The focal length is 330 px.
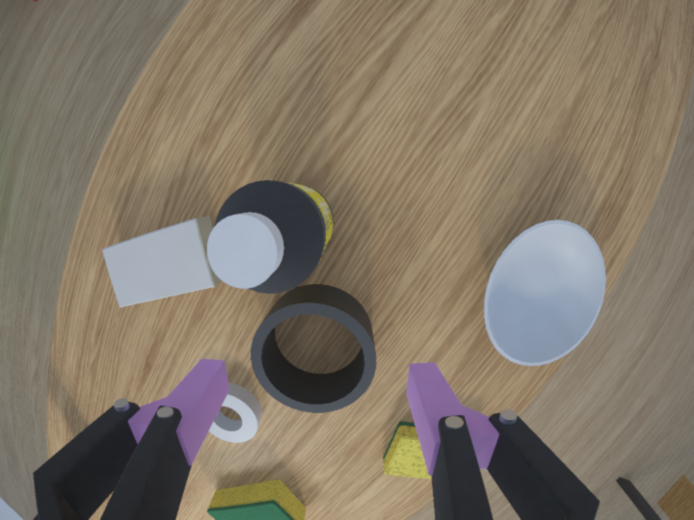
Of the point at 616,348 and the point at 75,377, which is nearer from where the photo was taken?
the point at 75,377

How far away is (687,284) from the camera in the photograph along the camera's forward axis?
0.91 metres

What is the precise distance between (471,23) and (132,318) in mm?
420

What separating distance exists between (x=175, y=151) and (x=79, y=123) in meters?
1.06

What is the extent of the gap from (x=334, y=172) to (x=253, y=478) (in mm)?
343

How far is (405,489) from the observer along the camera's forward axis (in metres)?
0.32

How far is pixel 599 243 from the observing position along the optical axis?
0.26 metres

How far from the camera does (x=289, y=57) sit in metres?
0.23

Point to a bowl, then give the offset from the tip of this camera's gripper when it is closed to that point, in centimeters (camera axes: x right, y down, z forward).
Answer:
[545, 293], offset (19.1, -1.1, 15.8)

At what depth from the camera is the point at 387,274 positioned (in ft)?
0.88

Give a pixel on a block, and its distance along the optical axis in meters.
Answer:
[162, 263], 0.240 meters

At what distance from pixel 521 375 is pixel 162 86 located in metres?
0.44

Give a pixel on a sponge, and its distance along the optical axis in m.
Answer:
(256, 503), 0.284 m

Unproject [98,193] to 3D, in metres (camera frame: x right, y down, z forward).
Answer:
(-0.241, -0.065, 0.256)

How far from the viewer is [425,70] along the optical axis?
9.21 inches

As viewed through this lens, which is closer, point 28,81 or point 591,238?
point 591,238

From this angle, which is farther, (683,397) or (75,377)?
(683,397)

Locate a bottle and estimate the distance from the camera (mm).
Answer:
(260, 242), 126 mm

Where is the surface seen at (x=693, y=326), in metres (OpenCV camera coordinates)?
(1.681, 0.325, 0.955)

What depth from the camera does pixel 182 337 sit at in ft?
0.93

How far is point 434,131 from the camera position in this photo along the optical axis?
24.4 centimetres
